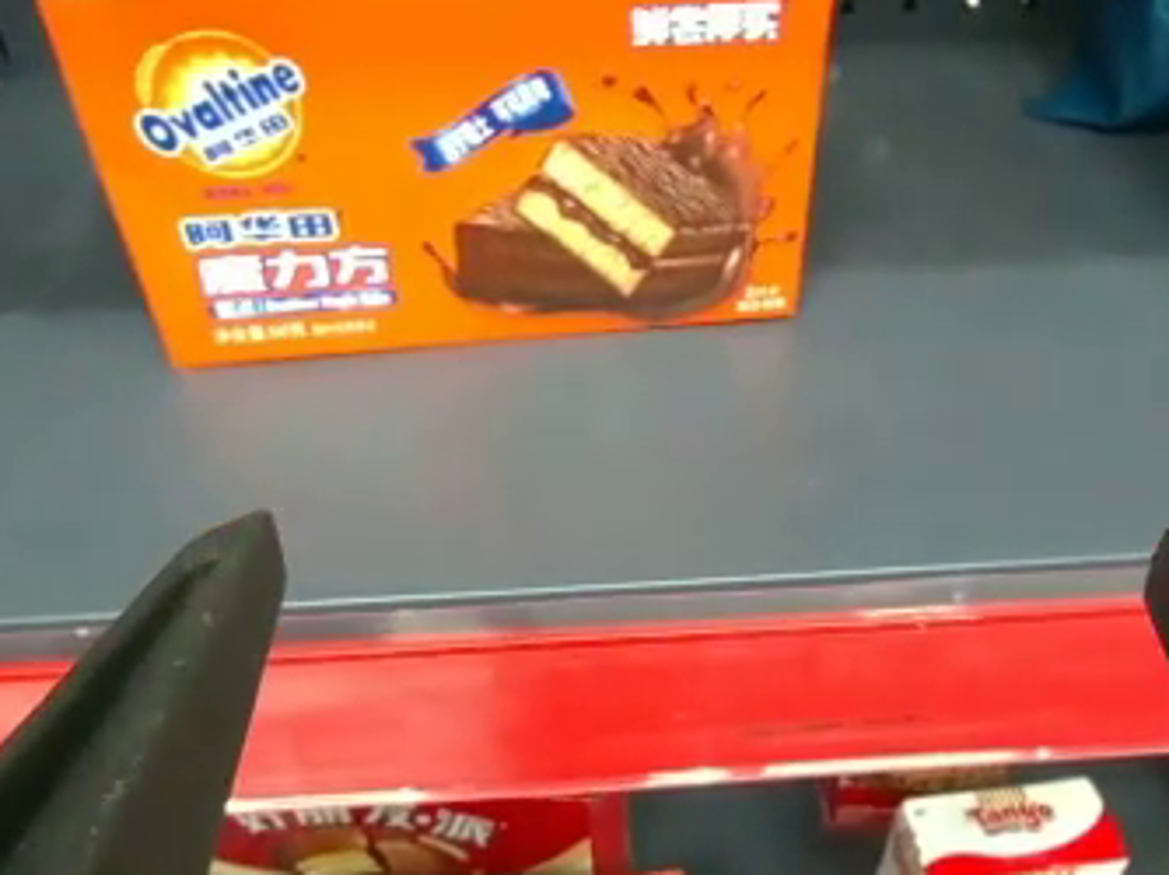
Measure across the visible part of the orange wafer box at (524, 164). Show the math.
True span ≈ 17.4 cm
Endpoints: (99, 164), (810, 164)
Span in pixels = 810 − 99 = 711 px
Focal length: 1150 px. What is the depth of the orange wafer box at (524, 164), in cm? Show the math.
Distance from the camera = focal length × true span ÷ span in pixels = 1150 × 17.4 ÷ 711 = 28.1 cm
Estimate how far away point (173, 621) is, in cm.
10.1
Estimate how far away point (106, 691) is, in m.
0.092
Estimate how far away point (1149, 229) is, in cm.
37.3
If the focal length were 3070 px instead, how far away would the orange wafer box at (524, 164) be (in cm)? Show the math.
Distance from the camera = focal length × true span ÷ span in pixels = 3070 × 17.4 ÷ 711 = 75.1 cm
